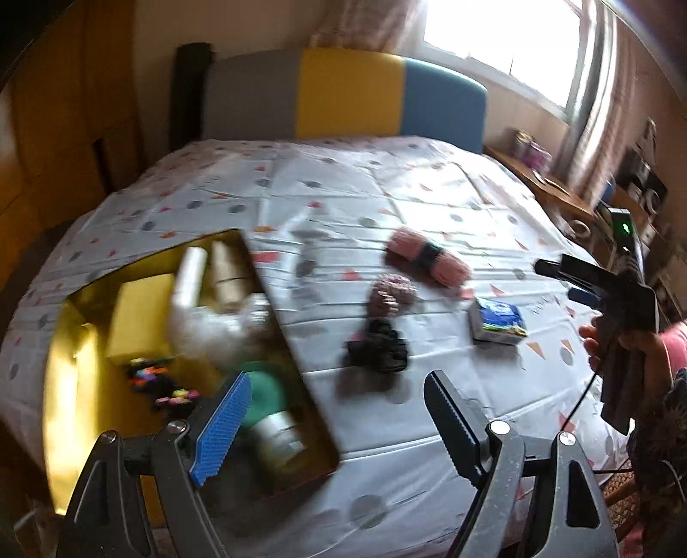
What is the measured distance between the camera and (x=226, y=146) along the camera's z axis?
637 mm

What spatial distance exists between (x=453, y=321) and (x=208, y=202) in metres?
0.453

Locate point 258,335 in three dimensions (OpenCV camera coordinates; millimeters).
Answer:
(-67, 30, 214)

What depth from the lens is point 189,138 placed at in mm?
805

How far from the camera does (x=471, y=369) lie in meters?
0.254

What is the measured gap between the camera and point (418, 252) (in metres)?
0.336

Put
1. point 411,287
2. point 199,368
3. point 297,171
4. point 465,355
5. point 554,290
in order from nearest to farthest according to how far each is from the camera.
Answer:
point 199,368 < point 465,355 < point 411,287 < point 554,290 < point 297,171

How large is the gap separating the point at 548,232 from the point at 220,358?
70.1cm

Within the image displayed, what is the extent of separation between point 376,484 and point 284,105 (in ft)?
3.397

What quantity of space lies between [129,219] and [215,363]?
43.1 centimetres

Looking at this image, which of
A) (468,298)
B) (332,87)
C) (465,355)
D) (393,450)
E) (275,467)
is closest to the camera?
(275,467)

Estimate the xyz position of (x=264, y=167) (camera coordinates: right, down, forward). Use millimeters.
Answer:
(-165, -297, 523)

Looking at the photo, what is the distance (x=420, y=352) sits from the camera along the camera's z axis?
263mm

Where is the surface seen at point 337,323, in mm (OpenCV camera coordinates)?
(-1, 25, 276)

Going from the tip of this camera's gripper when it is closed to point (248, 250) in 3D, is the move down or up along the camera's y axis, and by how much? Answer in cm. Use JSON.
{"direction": "up", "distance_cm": 8.7}

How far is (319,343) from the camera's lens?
0.851 ft

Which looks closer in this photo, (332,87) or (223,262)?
(223,262)

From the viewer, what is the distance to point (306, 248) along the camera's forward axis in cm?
35.6

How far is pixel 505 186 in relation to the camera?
55.5 centimetres

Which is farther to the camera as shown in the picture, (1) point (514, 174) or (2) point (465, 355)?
(1) point (514, 174)

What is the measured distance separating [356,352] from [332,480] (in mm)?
116

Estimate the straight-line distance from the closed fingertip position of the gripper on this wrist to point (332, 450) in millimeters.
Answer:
65

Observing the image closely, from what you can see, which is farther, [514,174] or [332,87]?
[514,174]

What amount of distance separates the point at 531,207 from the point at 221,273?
0.730 meters

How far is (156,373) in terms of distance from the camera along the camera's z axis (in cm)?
18.4

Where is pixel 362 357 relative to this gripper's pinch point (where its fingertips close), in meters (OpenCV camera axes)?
(0.023, 0.018, 0.106)

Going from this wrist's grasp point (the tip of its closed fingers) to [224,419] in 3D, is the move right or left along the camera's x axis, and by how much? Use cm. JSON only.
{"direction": "left", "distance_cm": 4.2}
